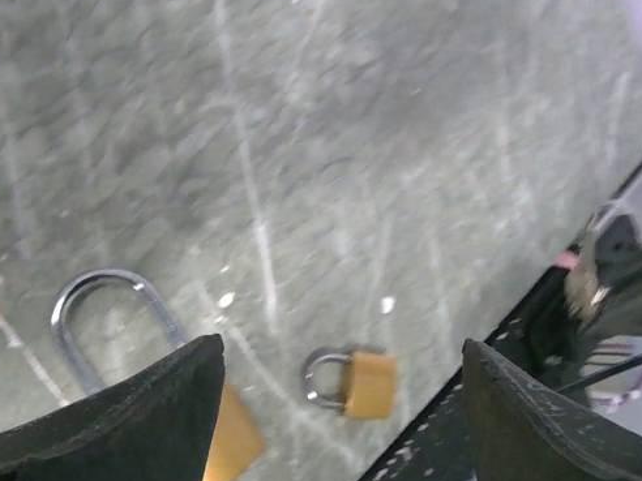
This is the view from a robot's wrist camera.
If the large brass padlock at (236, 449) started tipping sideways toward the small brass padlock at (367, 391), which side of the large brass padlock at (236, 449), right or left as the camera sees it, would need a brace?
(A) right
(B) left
A
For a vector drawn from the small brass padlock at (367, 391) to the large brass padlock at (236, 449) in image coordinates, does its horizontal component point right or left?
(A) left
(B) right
A
